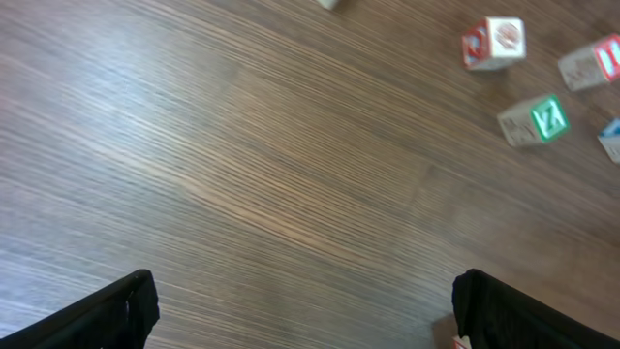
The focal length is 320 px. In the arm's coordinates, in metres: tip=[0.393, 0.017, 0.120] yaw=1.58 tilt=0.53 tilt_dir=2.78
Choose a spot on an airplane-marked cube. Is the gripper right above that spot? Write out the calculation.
Airplane-marked cube: pixel (494, 42)
Where the gripper would land: (270, 229)
Offset right in the image ~ 0.163 m
Offset up in the image ~ 0.140 m
Image right, in the arm's axes = (cos(yaw), sin(yaw)) = (cos(1.58), sin(1.58)) = (-0.009, 1.000)
Image up, in the arm's axes = (-sin(yaw), cos(yaw)) = (-1.000, -0.009)
Move = offset right * image right + offset up * image up = 0.163 * (-0.009, 1.000) + 0.140 * (-1.000, -0.009) = (-0.141, 0.162) m
Target = tip + move = (0.393, 0.017) + (-0.141, 0.162) = (0.252, 0.179) m
Length of the move = sqrt((-0.141)**2 + 0.162**2) = 0.215 m
Lined up (within 0.02 m)? 0.215 >= 0.02, so no
